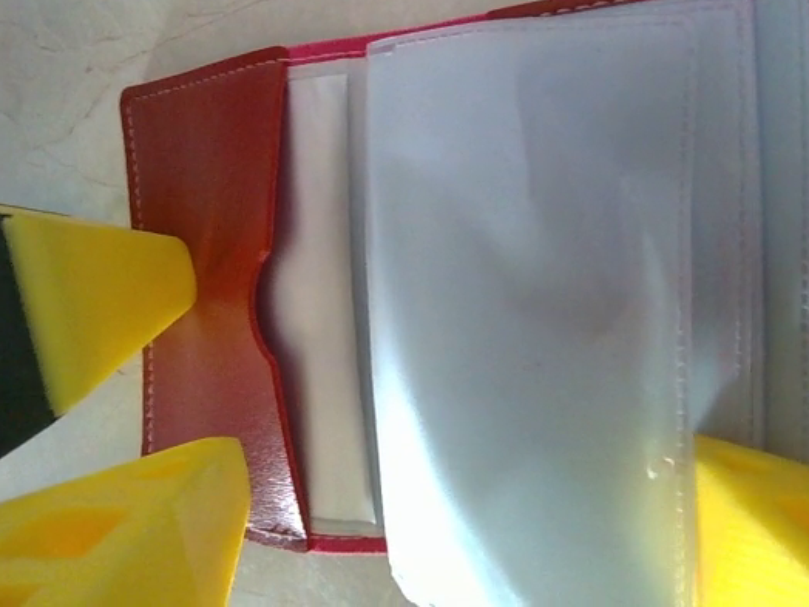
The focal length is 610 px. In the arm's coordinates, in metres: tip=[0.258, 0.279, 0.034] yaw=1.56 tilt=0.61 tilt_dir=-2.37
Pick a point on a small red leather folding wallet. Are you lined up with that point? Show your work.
Small red leather folding wallet: pixel (230, 167)
Where the gripper would land, going straight down: (466, 450)
Gap right in the picture ≈ -0.058 m
Gap up in the picture ≈ 0.049 m
Picture right, in the arm's axes = (cos(yaw), sin(yaw)) = (cos(1.56), sin(1.56)) = (0.011, 1.000)
Picture up, in the arm's axes = (-sin(yaw), cos(yaw)) = (-1.000, 0.011)
Move = gap right × picture right + gap up × picture up = -0.058 × (0.011, 1.000) + 0.049 × (-1.000, 0.011) = (-0.050, -0.057) m
Goal = tip + move = (0.258, 0.279) + (-0.050, -0.057) = (0.208, 0.222) m
Distance to move = √((-0.050)² + (-0.057)²) = 0.076 m
Lined up (within 0.02 m)? 0.076 ≥ 0.02, so no
